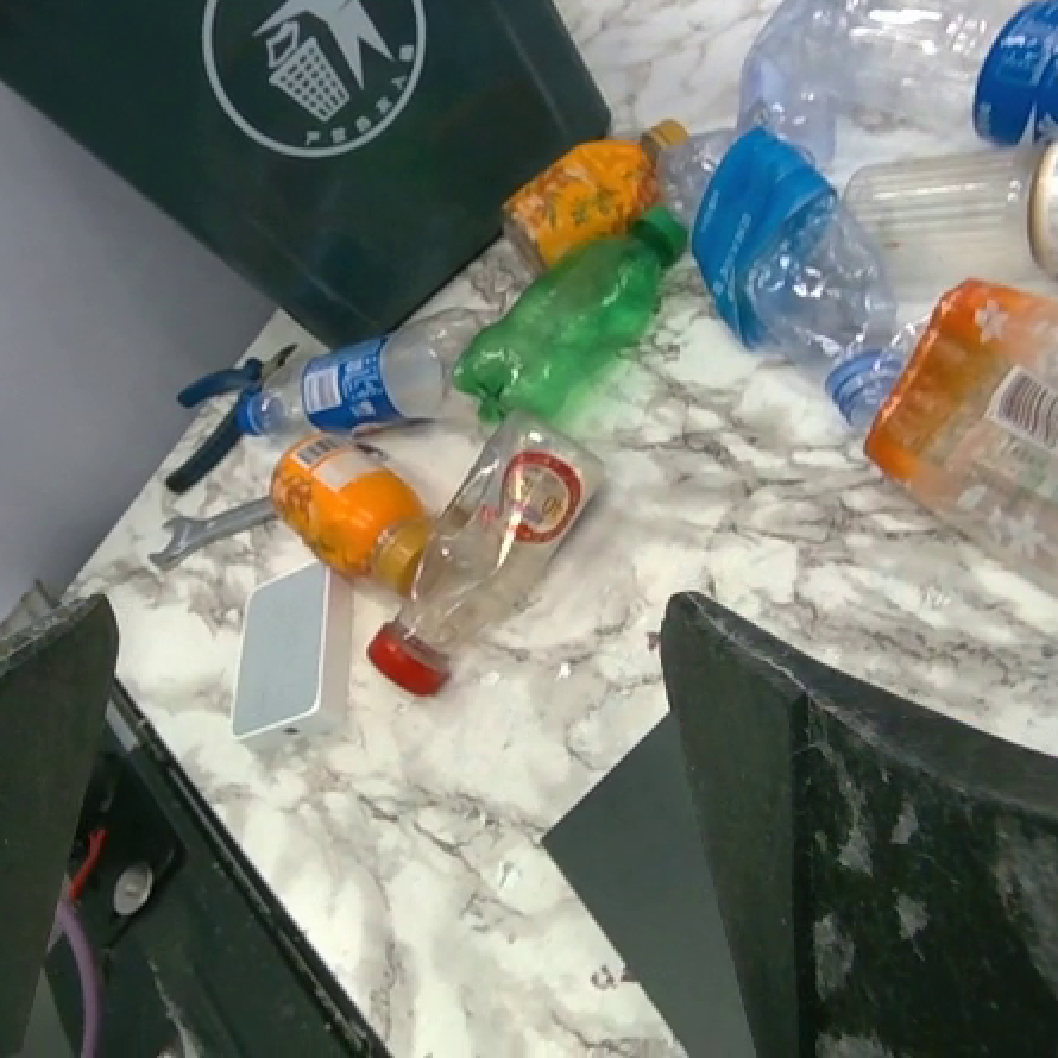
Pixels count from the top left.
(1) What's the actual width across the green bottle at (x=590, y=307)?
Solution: Approx. 5.9 cm.
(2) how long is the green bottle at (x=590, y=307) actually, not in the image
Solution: Approx. 15.5 cm.
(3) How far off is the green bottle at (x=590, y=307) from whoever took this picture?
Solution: Approx. 49.6 cm.
